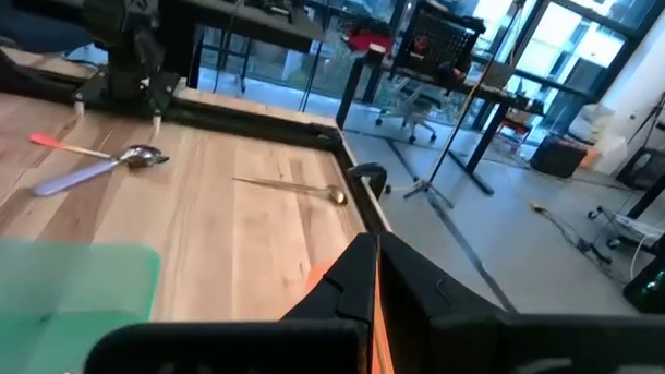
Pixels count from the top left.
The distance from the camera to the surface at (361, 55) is 7.5 feet.
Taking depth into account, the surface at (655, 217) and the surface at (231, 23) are 14.1 feet apart.
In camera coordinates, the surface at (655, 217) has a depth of 11.0 feet.
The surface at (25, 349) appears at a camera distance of 0.9 feet.
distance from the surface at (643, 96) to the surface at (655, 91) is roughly 0.4 feet
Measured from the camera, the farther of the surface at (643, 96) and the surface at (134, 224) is the surface at (643, 96).
